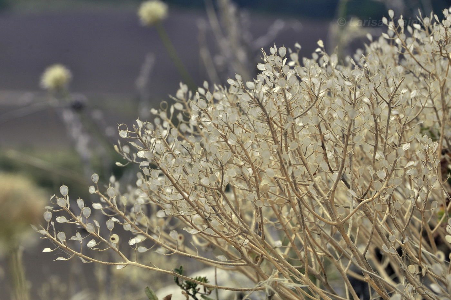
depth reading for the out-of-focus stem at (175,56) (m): 0.39
